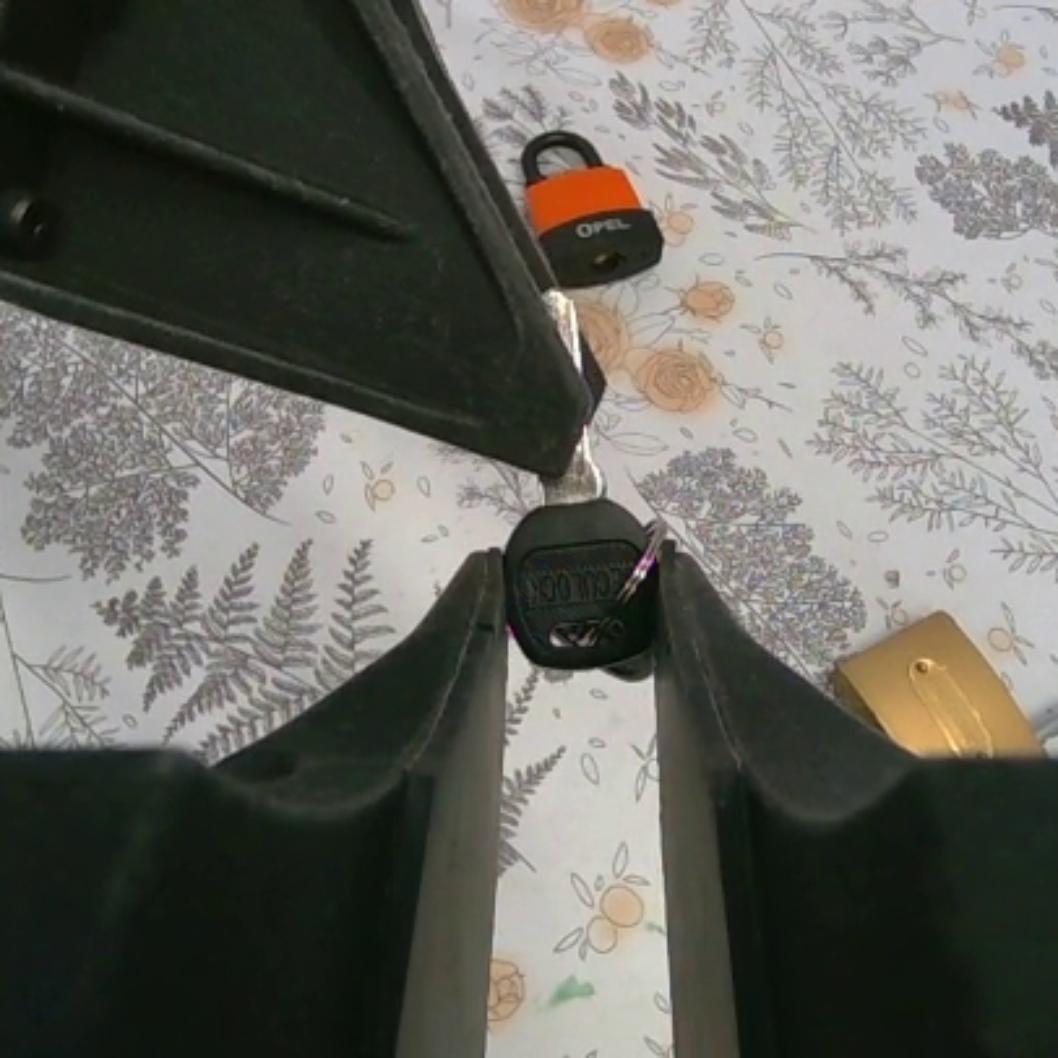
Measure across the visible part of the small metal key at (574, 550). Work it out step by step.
Real size: about 2.1 cm
Endpoints: (507, 545), (655, 558)
Size in pixels = sqrt((655 - 507)^2 + (558 - 545)^2) = 149 px
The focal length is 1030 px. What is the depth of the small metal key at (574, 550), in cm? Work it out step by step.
Distance = focal length * real size / size in pixels = 1030 * 2.1 / 149 = 14.5 cm
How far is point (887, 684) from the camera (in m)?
0.325
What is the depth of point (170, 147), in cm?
12.2
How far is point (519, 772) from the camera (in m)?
0.319
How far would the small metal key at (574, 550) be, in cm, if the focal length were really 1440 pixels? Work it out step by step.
Distance = focal length * real size / size in pixels = 1440 * 2.1 / 149 = 20.3 cm
